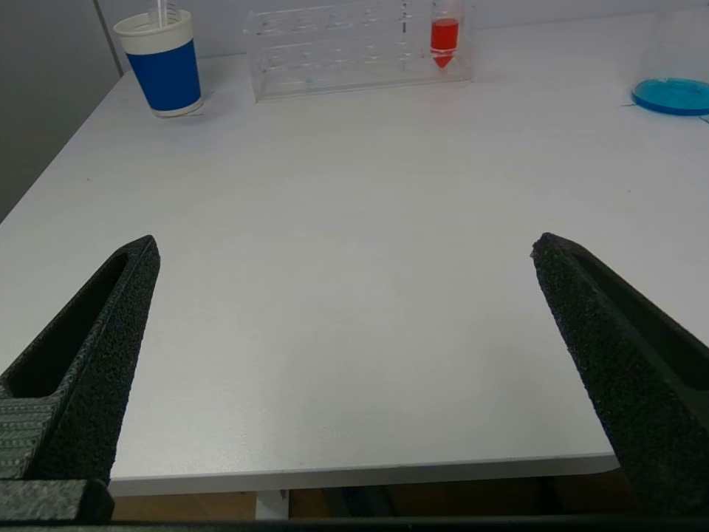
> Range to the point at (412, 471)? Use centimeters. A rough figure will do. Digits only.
22
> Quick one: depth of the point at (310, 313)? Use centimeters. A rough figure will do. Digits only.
28
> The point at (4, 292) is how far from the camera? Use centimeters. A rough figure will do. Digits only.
31
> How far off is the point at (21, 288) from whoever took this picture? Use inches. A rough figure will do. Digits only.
12
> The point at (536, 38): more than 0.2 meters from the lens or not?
Yep
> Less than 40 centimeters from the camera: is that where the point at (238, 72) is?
Nope
